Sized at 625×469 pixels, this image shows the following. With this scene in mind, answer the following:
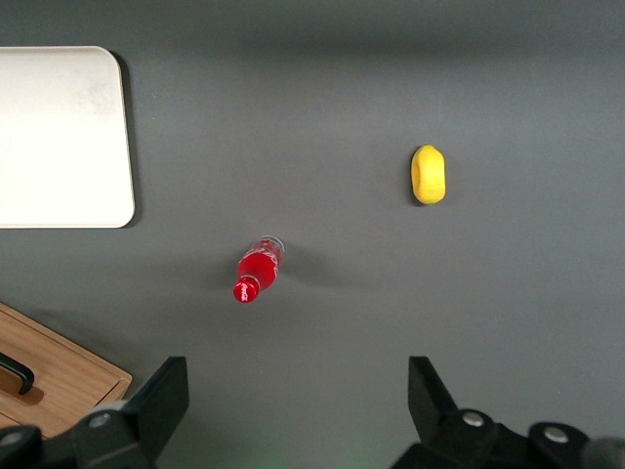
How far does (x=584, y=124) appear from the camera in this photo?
0.562 meters

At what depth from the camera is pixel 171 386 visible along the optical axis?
126 millimetres

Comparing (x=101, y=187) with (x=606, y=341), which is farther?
(x=606, y=341)

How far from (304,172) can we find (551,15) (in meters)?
0.419

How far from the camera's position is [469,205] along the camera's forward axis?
0.589 meters

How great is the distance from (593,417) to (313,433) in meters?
0.499

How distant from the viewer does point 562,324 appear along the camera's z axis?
0.628 meters

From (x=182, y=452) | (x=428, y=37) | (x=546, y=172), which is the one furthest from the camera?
(x=182, y=452)

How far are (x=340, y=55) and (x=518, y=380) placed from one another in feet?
2.017

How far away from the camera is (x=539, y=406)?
66.1cm

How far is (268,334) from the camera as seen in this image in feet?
2.099

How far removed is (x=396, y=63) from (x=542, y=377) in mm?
579

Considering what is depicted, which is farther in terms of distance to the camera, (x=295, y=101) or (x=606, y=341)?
(x=606, y=341)

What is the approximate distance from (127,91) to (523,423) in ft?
2.843

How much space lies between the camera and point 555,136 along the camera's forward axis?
1.856 ft

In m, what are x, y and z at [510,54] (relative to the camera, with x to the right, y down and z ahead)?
(0.281, -0.264, 0.543)

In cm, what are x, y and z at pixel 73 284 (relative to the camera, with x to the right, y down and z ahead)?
(-41.0, 8.4, 62.8)

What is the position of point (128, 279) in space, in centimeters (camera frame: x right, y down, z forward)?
(-31.5, 7.5, 62.4)

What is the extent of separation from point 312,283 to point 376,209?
0.520 feet

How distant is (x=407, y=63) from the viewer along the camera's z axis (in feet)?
1.797

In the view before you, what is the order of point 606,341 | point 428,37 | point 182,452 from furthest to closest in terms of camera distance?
point 182,452
point 606,341
point 428,37

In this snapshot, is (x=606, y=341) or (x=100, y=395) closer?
(x=100, y=395)

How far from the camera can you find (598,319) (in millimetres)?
625
